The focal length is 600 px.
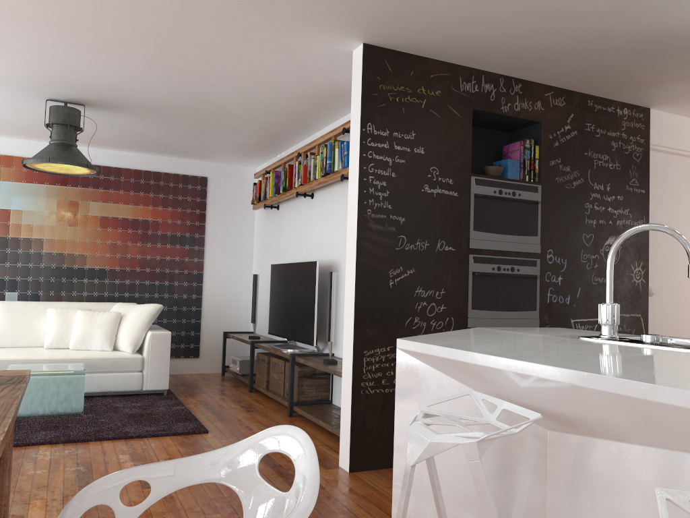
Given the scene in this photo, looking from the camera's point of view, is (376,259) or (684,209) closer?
(376,259)

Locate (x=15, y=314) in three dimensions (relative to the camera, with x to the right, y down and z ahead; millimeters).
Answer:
(-3058, 515, 5539)

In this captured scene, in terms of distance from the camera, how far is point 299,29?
3.38 meters

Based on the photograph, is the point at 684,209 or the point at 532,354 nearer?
the point at 532,354

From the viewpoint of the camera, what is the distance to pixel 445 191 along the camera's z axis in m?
3.75

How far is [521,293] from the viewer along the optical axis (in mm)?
3979

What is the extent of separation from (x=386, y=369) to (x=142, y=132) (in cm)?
371

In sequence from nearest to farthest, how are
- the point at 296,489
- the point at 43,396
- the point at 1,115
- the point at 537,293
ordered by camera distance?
the point at 296,489, the point at 537,293, the point at 43,396, the point at 1,115

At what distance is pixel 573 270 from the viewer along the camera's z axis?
419 cm

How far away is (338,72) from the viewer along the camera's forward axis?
404 cm

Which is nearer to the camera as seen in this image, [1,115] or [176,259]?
[1,115]

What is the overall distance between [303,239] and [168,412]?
6.62ft

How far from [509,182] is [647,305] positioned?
1556mm

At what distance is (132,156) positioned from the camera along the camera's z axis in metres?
6.77

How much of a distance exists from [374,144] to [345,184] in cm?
144

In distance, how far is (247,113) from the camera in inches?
200

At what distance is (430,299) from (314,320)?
1493 millimetres

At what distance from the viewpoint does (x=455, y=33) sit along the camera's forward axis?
3369 millimetres

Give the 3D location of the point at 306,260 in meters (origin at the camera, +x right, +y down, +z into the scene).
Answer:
(-0.37, 0.02, 5.70)

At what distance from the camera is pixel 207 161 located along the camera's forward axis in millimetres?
7111

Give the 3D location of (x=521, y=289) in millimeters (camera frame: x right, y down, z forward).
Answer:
(1178, 200, 3980)

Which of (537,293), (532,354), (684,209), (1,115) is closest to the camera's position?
(532,354)

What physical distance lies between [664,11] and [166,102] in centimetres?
356
